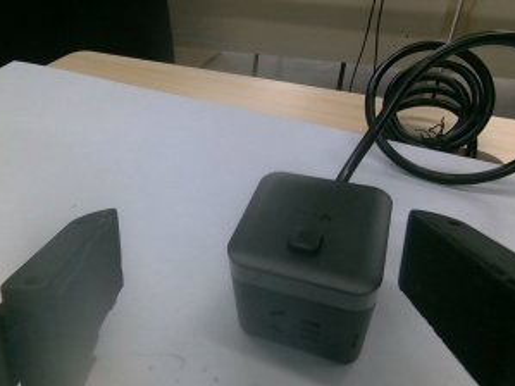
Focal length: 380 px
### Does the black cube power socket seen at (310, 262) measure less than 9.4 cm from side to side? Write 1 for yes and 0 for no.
1

